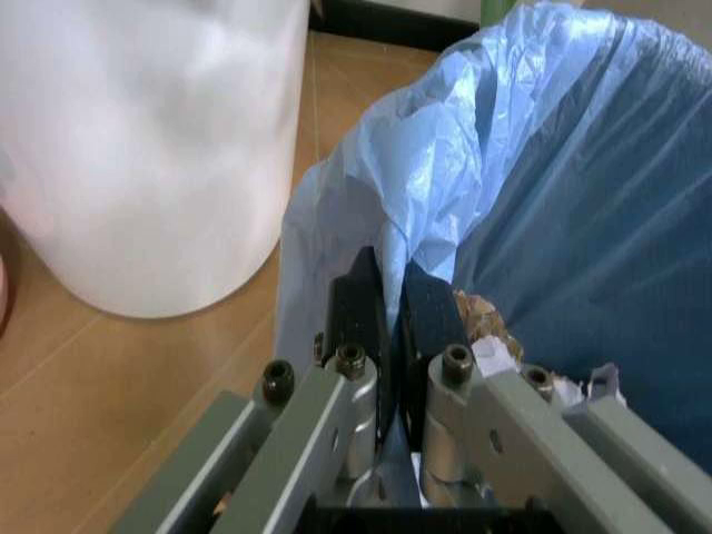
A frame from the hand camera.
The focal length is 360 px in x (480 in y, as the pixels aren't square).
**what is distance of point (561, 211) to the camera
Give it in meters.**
Roughly 0.206 meters from the viewpoint.

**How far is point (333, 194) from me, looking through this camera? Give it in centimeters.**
The camera is 13.3 centimeters from point (333, 194).

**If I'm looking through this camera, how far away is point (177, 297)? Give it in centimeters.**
The depth is 40.9 centimeters.

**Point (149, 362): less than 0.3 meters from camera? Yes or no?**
No

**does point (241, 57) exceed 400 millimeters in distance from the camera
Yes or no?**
No

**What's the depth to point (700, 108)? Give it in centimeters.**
Maybe 15.7 centimeters.

